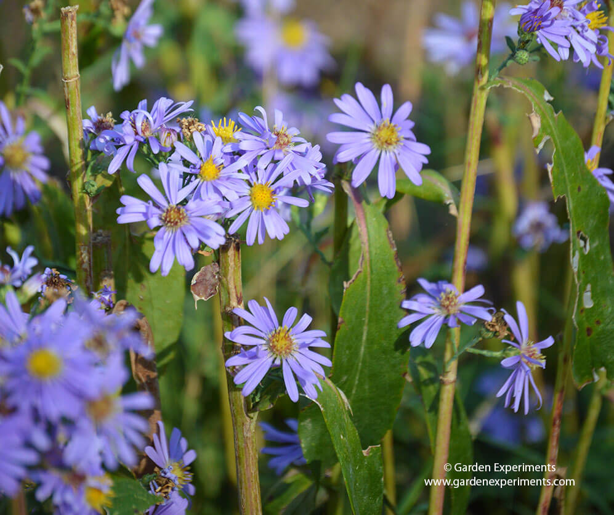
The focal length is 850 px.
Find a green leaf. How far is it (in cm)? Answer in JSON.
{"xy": [366, 337], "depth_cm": 26.9}
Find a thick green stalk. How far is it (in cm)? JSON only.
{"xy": [77, 148], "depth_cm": 25.4}
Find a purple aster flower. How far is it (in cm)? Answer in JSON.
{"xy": [377, 139], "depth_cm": 26.1}
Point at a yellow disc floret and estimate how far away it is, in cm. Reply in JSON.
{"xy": [44, 364], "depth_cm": 19.3}
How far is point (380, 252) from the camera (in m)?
0.270
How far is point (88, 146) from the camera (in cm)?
24.9
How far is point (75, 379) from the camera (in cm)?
19.2
